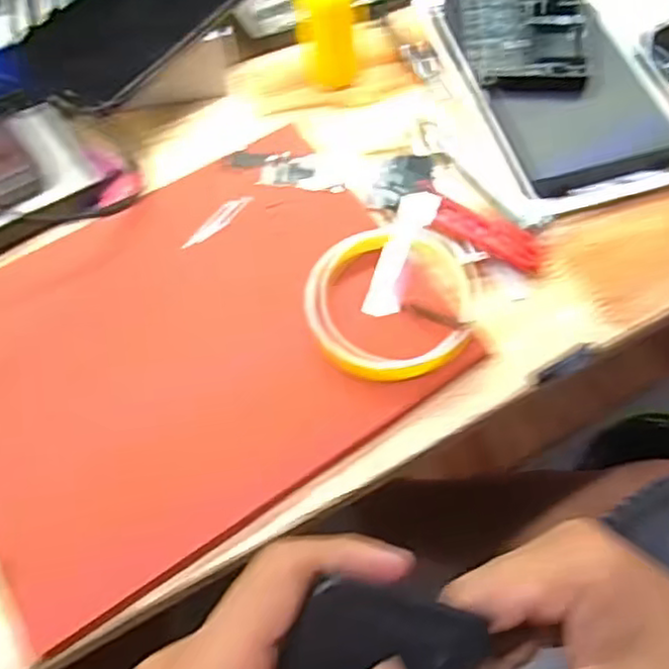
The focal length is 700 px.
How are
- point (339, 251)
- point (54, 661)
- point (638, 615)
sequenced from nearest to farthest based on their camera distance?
point (638, 615), point (54, 661), point (339, 251)

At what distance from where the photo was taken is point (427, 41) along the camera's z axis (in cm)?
45.5

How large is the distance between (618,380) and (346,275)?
729mm

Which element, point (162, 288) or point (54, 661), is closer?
point (54, 661)

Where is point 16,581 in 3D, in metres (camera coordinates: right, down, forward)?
(-0.136, 0.106, 0.319)

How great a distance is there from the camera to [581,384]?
3.186 feet

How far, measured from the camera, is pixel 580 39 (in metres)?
0.41

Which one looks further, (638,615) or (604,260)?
(604,260)

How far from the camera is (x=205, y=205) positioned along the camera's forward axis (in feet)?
1.33

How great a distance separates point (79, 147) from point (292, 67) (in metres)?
0.14

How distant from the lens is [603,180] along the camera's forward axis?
0.40 meters

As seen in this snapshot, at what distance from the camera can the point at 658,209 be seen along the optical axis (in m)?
0.39

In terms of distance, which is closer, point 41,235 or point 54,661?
point 54,661

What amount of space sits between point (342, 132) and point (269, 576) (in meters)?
0.29

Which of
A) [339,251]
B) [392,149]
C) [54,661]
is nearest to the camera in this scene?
[54,661]

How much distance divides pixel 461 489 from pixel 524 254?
39.5cm

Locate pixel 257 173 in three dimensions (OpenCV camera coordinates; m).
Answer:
(-0.045, -0.096, 0.414)

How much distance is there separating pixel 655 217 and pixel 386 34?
218 millimetres

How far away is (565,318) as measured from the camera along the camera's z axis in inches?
14.37

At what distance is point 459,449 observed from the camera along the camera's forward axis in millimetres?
879

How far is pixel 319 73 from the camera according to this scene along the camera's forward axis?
1.457 feet

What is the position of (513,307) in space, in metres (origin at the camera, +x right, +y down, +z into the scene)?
(0.097, -0.015, 0.369)

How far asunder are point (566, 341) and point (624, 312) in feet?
0.13
